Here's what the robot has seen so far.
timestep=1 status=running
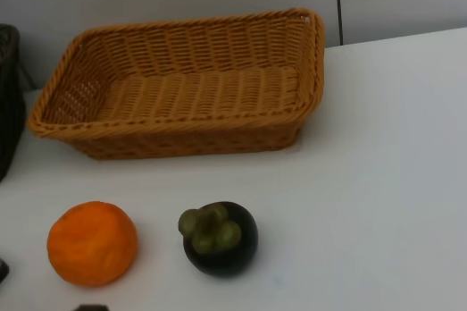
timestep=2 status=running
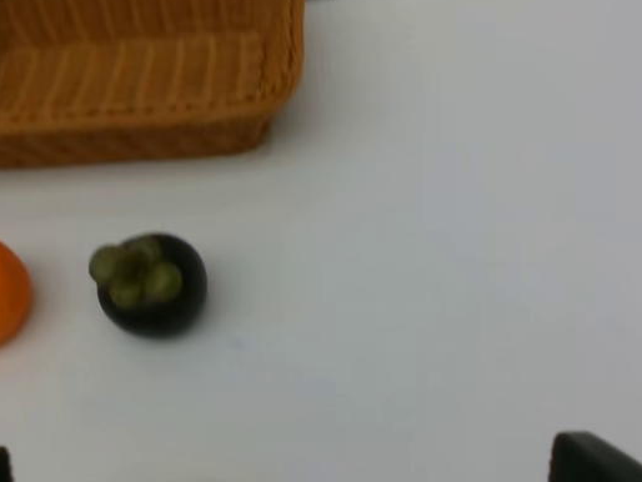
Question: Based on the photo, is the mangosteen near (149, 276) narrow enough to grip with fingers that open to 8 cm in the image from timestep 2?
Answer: yes

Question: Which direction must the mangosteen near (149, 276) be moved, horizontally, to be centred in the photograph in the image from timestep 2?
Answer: right

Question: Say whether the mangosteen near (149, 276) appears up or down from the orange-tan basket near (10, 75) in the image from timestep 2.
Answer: down

